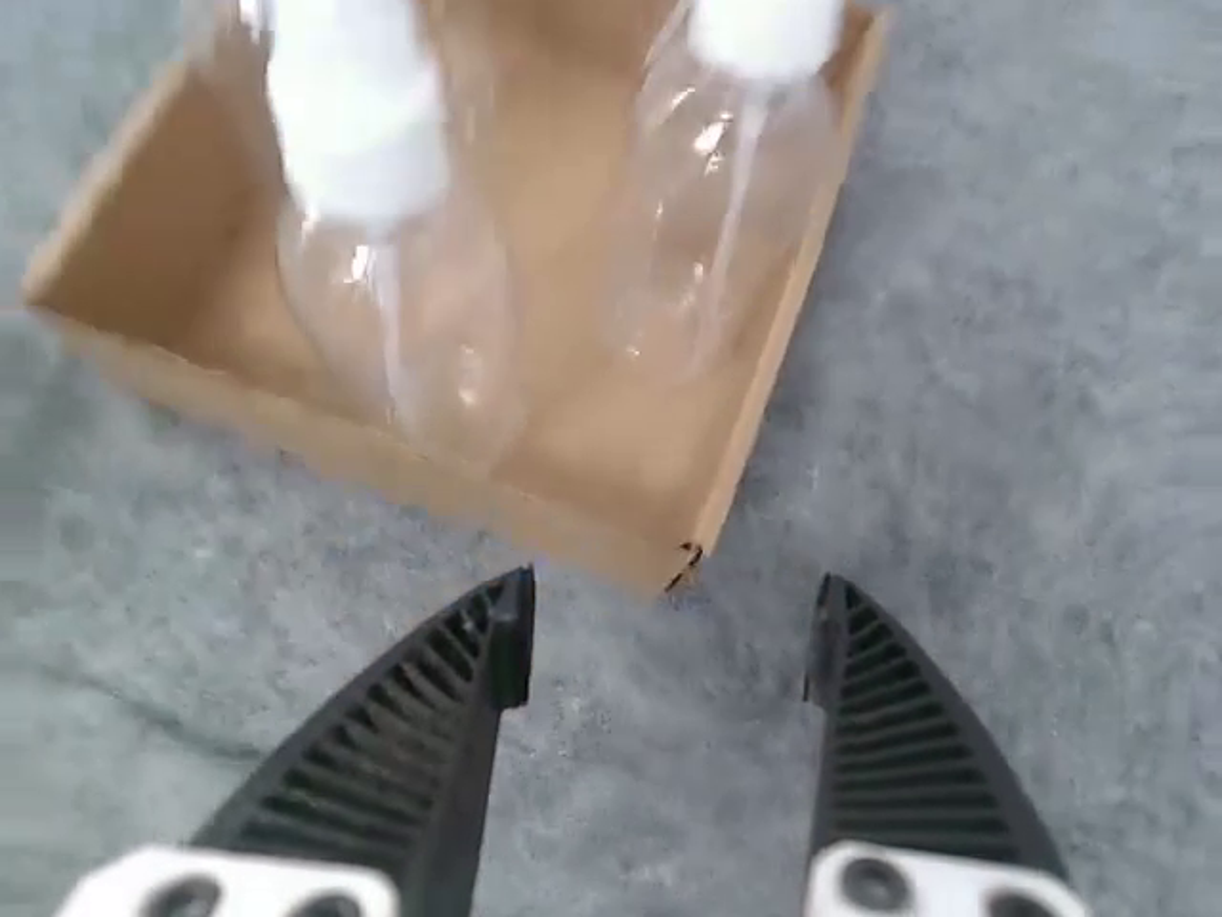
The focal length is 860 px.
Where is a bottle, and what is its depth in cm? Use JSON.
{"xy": [732, 115], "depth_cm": 14.7}
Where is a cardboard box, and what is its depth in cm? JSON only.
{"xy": [155, 281], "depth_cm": 20.8}
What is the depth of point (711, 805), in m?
0.20
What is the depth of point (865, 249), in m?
0.26
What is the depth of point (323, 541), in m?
0.21
